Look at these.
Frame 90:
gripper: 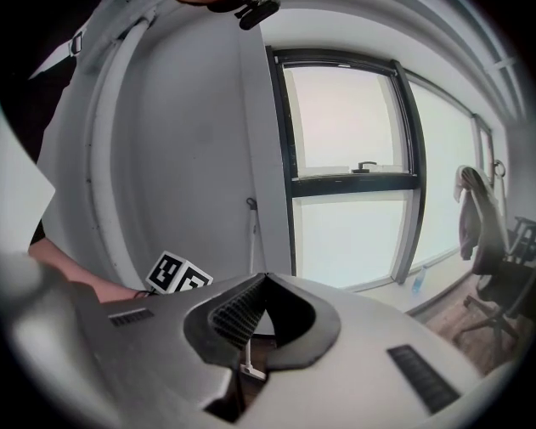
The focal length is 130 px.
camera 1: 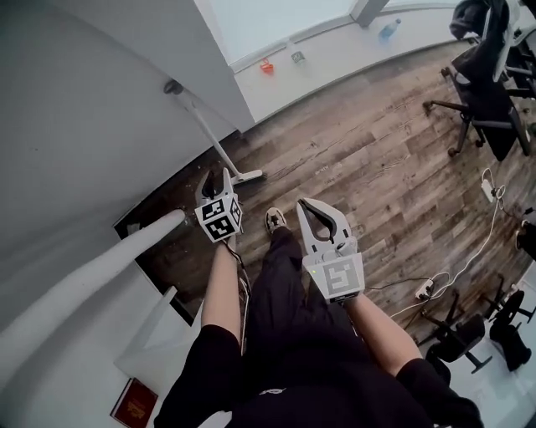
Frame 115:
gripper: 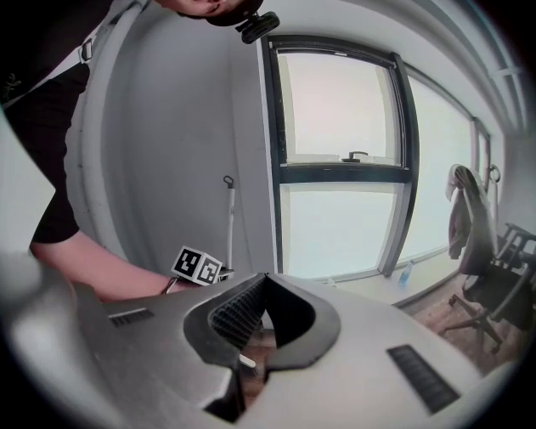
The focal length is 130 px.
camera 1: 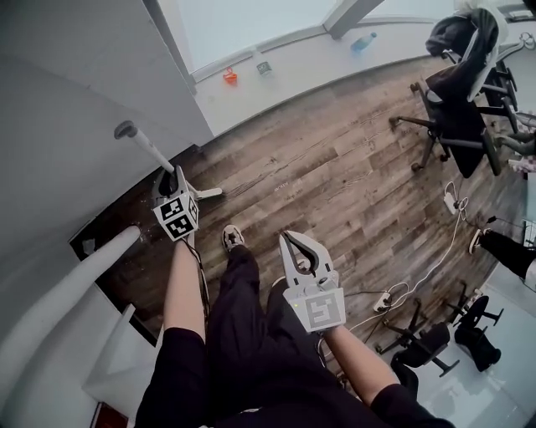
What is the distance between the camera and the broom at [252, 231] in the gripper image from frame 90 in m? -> The camera is 0.431 m from the broom at [252, 231] in the gripper image from frame 90.
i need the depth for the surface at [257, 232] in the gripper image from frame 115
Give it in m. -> It's about 0.443 m away.
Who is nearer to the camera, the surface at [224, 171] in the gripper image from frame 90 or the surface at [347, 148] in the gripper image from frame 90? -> The surface at [224, 171] in the gripper image from frame 90 is closer.
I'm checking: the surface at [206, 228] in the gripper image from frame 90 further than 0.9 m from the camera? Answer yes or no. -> no
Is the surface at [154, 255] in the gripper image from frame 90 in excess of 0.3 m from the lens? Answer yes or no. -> yes
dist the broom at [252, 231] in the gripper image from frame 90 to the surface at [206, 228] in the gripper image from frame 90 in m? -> roughly 0.185 m
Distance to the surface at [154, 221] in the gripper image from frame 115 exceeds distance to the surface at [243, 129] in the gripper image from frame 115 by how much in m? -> Approximately 0.155 m.
